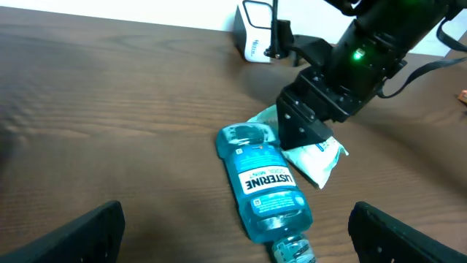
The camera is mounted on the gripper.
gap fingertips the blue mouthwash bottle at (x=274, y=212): 5.0 inches
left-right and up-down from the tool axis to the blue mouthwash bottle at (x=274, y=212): 1.4 inches to the right, 3.3 inches down
